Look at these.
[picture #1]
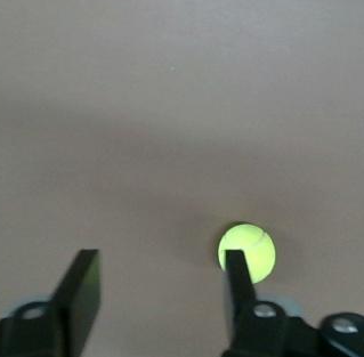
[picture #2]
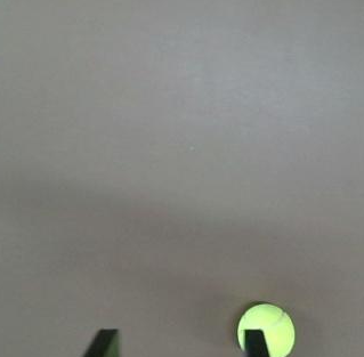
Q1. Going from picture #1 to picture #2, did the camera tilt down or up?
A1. Up

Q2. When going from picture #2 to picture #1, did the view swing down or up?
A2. Down

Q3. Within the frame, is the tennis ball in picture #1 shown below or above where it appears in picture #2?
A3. Above

